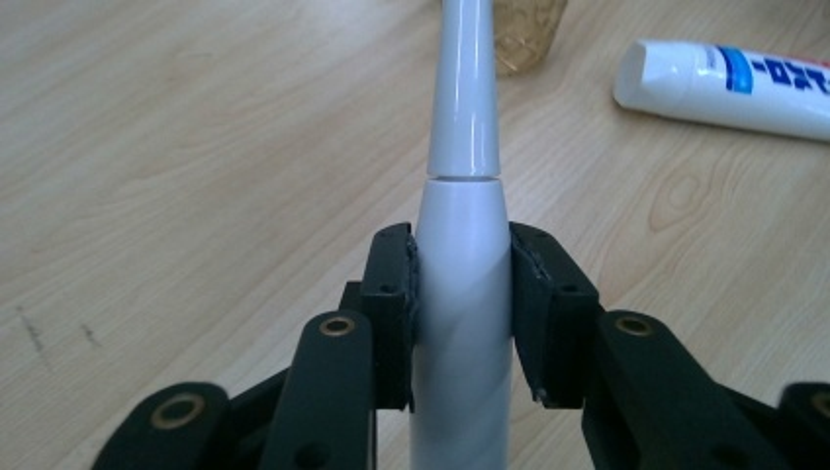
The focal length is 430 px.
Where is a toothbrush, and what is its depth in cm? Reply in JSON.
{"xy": [462, 357], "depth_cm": 8.7}
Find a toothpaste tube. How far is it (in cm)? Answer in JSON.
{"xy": [725, 85], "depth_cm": 22.4}
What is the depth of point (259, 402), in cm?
6.6
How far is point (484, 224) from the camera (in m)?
0.090
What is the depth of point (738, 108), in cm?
22.9
